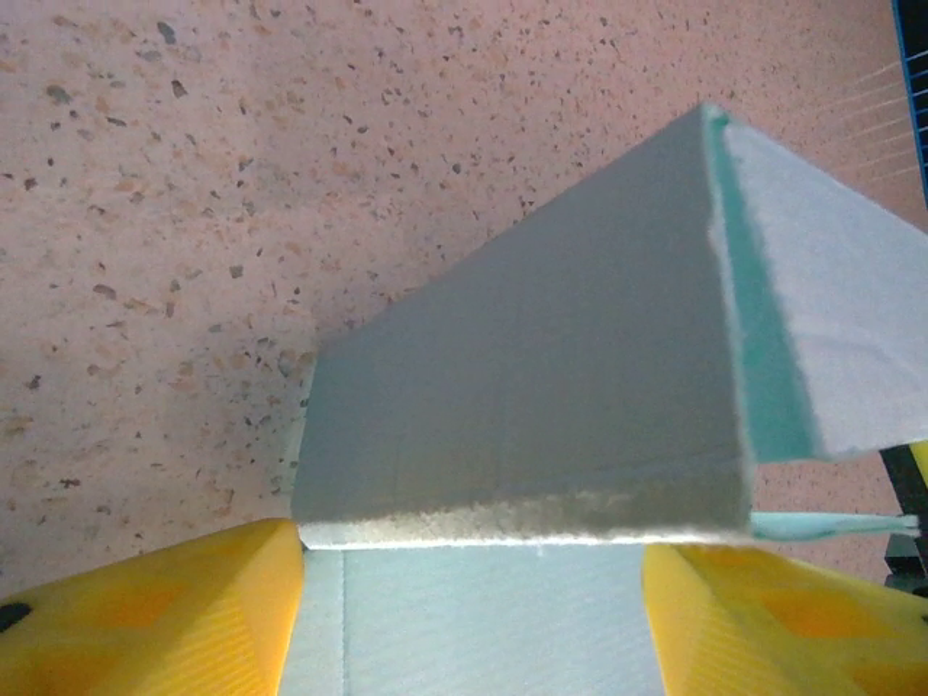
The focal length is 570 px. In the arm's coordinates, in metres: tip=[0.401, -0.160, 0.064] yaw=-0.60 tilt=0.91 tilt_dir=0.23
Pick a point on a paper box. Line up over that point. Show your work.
Paper box: pixel (551, 392)
Going straight down, the gripper lands at: (327, 517)
Gap right in the image ≈ -0.011 m (as if seen from straight overhead; perspective puts the point's pixel right of the landing spot)
Gap up in the image ≈ 0.025 m
Image right, in the arm's axes = (cos(yaw), sin(yaw)) = (cos(-0.60), sin(-0.60)) = (0.825, -0.565)
Image up, in the arm's axes = (-sin(yaw), cos(yaw)) = (0.565, 0.825)
Move = gap right × image right + gap up × image up = -0.011 × (0.825, -0.565) + 0.025 × (0.565, 0.825) = (0.005, 0.027) m
New position = tip + move = (0.401, -0.160) + (0.005, 0.027) = (0.406, -0.133) m
Distance to move = √(0.005² + 0.027²) = 0.027 m
Lined up before moving (within 0.02 m)? 0.027 ≥ 0.02, so no
